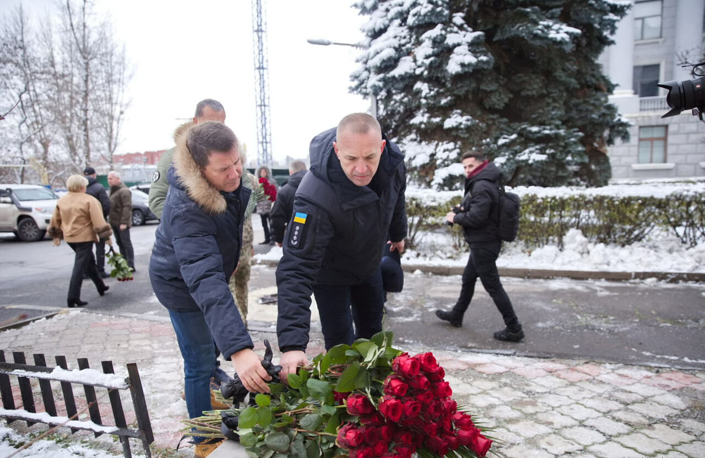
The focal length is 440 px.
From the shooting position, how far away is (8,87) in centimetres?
385

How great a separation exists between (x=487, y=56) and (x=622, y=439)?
933 centimetres

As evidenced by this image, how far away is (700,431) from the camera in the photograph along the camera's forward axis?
283cm

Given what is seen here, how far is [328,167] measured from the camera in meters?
2.45

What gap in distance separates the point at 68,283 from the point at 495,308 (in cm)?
725

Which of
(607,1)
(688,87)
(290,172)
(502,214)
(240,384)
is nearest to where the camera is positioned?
(240,384)

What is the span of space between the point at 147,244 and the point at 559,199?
35.8 feet

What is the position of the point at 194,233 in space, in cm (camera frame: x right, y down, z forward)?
(-76, 2, 212)

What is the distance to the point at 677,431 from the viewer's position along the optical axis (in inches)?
111

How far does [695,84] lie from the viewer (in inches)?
116

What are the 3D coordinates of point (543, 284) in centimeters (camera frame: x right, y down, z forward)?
(297, 87, 687)

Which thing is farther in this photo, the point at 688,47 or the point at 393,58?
the point at 688,47

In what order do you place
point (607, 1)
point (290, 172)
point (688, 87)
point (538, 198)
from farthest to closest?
point (607, 1), point (538, 198), point (290, 172), point (688, 87)

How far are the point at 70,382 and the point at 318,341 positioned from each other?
251 cm

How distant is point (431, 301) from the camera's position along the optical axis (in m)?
6.16

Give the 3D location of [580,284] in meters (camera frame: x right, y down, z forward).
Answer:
(3.53, 0.85, 6.84)

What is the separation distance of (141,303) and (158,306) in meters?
0.38

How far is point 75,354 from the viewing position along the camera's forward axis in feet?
14.3

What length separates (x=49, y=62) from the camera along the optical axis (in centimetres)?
820

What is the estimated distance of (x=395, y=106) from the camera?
11383mm

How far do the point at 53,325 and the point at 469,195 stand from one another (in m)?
5.10

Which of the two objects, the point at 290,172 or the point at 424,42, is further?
the point at 424,42

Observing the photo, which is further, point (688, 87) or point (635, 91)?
point (635, 91)
